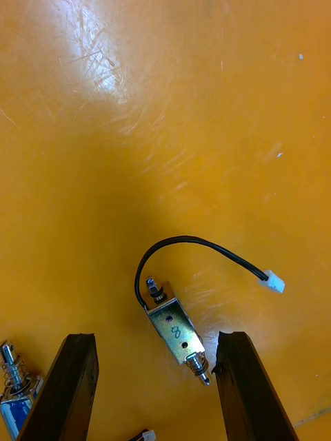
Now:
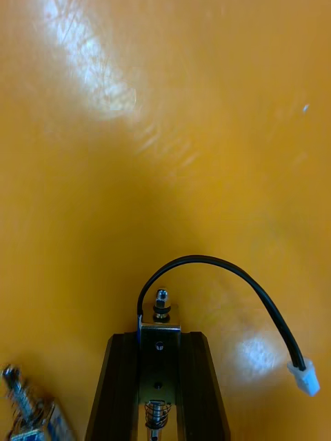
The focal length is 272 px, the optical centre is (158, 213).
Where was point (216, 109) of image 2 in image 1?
[206, 148]
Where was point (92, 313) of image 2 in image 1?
[81, 306]
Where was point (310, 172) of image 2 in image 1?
[277, 208]
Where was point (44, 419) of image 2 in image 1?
[31, 389]
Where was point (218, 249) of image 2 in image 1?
[193, 263]
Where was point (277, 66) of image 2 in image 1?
[261, 118]
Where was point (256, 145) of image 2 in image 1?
[235, 181]
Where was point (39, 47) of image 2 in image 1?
[62, 80]
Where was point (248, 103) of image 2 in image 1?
[233, 146]
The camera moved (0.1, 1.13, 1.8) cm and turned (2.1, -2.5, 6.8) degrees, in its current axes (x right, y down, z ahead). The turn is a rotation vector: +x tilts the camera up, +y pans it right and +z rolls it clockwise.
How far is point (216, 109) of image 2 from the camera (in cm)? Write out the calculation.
Same point in image 1: (206, 148)
Lens distortion: small
Without the rotation = (206, 148) rotated by (-2.1, 2.5, -6.8) degrees = (210, 152)
Disparity in y = 152 - 109 = 43 px
Pixels from centre = 152 - 213 = -61 px
Depth = (focal length · move down - pixels from centre · move ahead) / disparity = (272 · 1.13 - (-61) · 1.8) / 43 = (307.36 - (-109.8)) / 43 = 417.16 / 43 = 9.7 cm
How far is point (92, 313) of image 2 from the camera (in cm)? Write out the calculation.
Same point in image 1: (81, 306)
Lens distortion: small
Without the rotation = (81, 306) rotated by (-2.1, 2.5, -6.8) degrees = (105, 324)
Disparity in x = 105 - 92 = 13 px
Pixels from centre = 105 - 158 = -53 px
Depth = (focal length · move right - pixels from centre · move ahead) / disparity = (272 · 0.1 - (-53) · 1.8) / 13 = (27.2 - (-95.4)) / 13 = 122.6 / 13 = 9.4 cm
